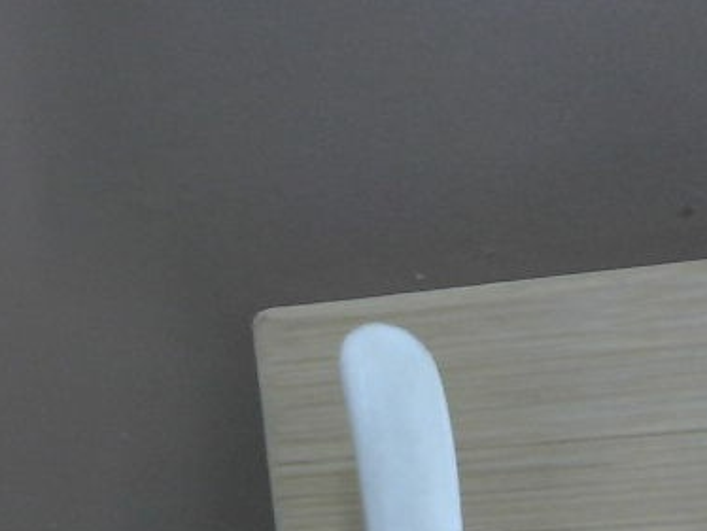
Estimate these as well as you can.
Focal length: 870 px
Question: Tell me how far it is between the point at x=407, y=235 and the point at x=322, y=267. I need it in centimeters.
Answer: 2.6

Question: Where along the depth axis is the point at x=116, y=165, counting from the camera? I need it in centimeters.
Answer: 26.1

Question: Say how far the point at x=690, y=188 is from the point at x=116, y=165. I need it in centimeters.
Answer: 16.6

